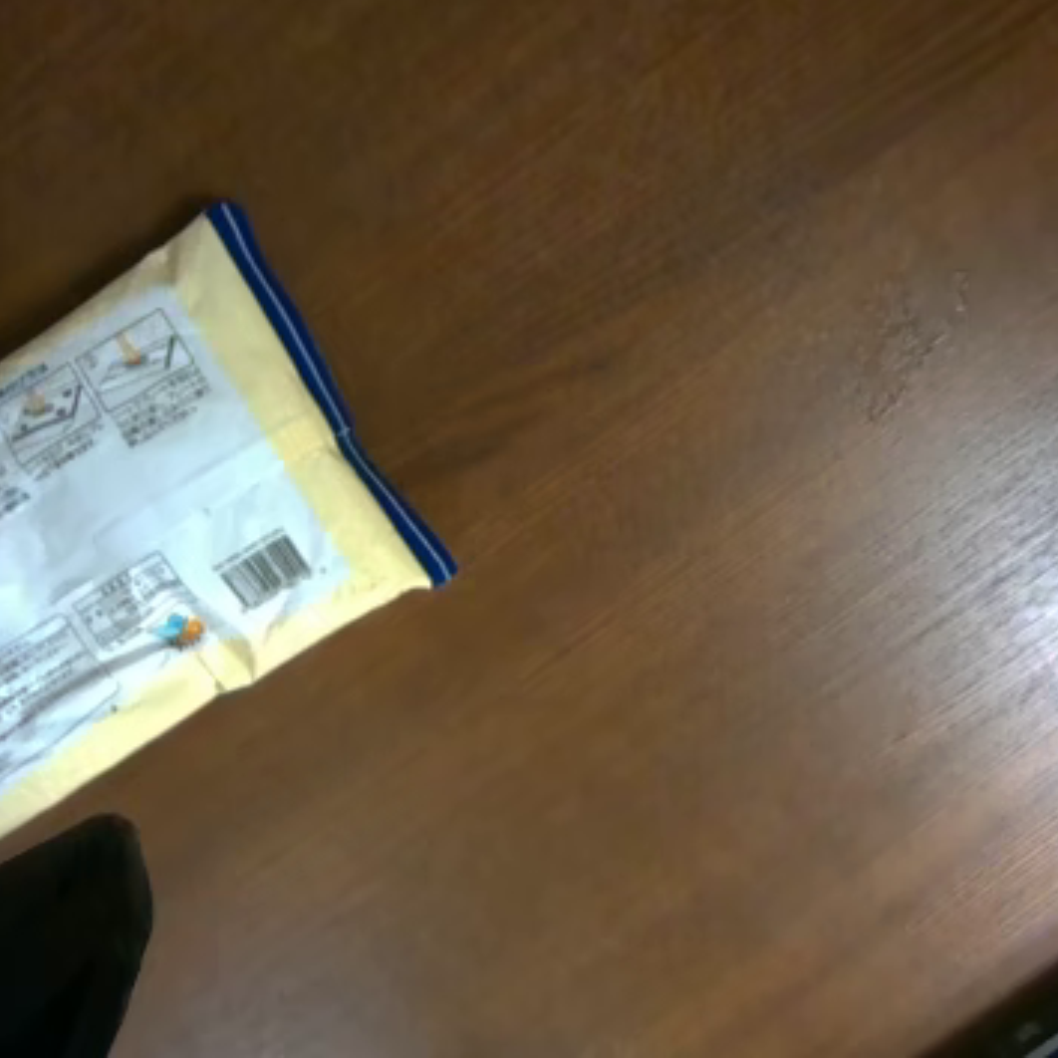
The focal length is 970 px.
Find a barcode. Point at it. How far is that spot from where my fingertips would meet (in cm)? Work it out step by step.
Where the fingertips would meet: pixel (607, 873), depth: about 9.5 cm
Barcode: pixel (264, 575), depth: about 31.0 cm
Forward = object depth - fingertip depth = 31.0 - 9.5 = 21.5 cm
Right of the fingertips: about -11.0 cm
Down from the fingertips: about -1.6 cm
Total distance = sqrt(forward^2 + right^2 + down^2) = sqrt(21.5^2 + (-11.0)^2 + (-1.6)^2) = 24.2 cm
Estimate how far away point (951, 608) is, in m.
0.363
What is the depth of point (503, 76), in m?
0.313
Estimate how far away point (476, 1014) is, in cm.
38.1
